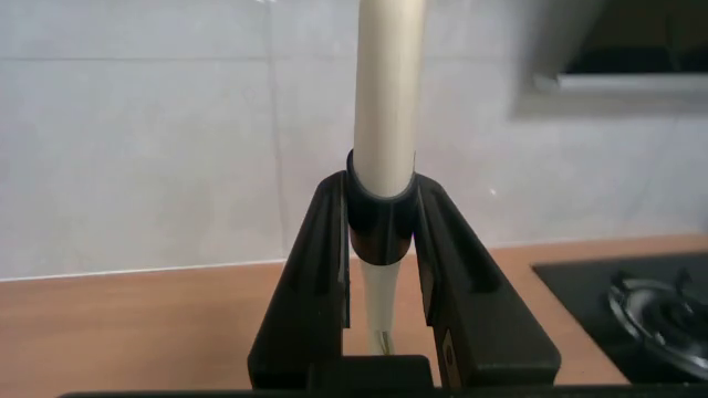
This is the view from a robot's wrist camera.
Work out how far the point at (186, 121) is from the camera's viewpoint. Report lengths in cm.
About 60.4cm
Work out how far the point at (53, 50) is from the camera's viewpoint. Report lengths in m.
About 0.524m
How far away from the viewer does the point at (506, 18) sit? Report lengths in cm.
About 61.1cm
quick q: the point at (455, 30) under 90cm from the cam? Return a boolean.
True
